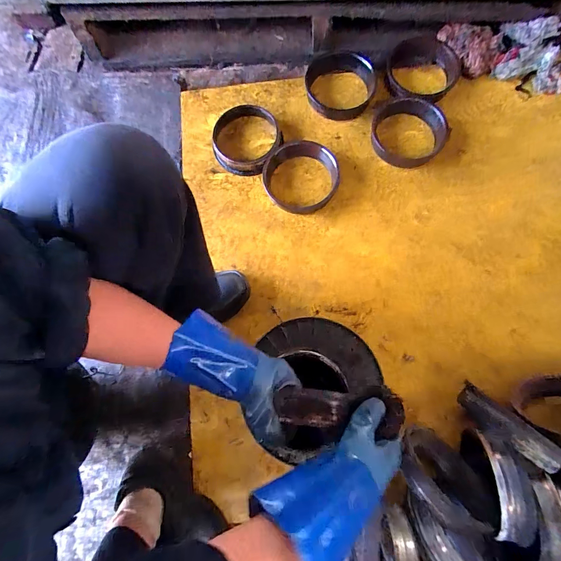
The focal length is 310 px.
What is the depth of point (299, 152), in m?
0.700
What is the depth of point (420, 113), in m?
0.741
